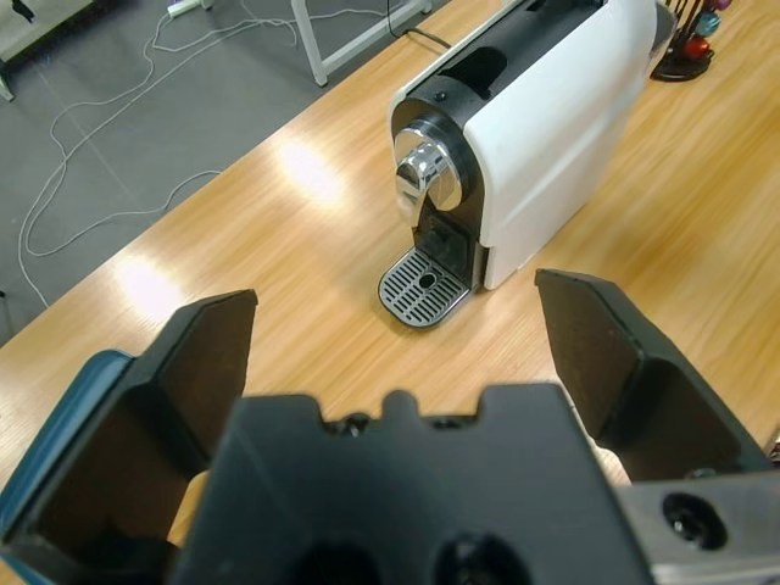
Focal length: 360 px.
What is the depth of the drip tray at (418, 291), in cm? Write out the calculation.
True size ≈ 8.2 cm
Edge pixels: (390, 268), (446, 314)
Apparent size = √((446 − 390)² + (314 − 268)²) = 72 px
Depth = focal length × true size ÷ apparent size = 360 × 8.2 ÷ 72 = 41.0 cm
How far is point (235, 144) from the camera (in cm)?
173.3
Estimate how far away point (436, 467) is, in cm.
4.9
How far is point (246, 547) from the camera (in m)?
0.042
